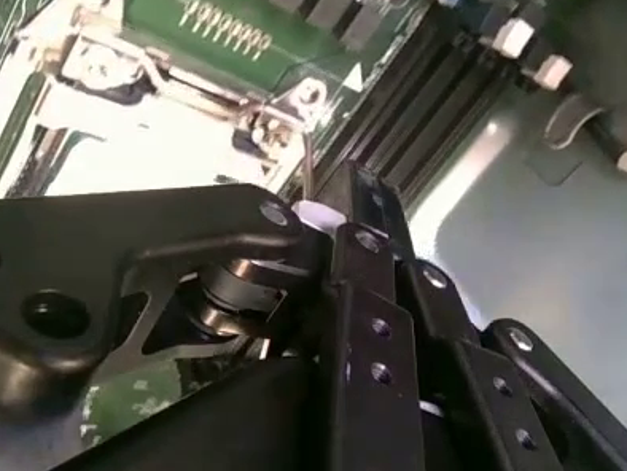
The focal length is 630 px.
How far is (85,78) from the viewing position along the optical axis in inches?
5.27

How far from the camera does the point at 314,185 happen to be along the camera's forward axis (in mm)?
183

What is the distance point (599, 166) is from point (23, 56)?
149 mm

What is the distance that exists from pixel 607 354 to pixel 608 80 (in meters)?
0.076

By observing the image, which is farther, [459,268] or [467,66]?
[459,268]

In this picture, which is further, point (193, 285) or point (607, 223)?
point (607, 223)

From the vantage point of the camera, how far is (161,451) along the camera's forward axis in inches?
2.60

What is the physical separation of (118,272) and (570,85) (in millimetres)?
150

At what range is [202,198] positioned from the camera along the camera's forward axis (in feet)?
0.339

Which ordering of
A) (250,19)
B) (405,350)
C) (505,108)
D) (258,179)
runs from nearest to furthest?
(405,350), (250,19), (258,179), (505,108)

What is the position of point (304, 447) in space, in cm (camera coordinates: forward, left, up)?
(7.3, 0.1, -2.5)

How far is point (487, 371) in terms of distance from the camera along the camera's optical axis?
0.091m

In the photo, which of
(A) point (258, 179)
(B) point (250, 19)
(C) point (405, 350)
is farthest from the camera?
(A) point (258, 179)

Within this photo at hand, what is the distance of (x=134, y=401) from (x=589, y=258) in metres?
0.146

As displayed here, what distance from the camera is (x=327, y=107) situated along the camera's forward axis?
168 millimetres

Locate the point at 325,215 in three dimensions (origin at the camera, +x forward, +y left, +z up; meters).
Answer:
(0.130, -0.003, 0.004)

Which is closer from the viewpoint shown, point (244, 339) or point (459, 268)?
point (244, 339)

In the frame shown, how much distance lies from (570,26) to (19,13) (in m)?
0.145

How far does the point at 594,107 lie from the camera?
0.174 meters

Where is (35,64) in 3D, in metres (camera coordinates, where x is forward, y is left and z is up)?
(0.129, 0.057, 0.035)

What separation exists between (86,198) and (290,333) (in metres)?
0.042

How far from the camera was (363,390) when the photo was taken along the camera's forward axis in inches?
3.05

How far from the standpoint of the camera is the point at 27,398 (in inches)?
2.59
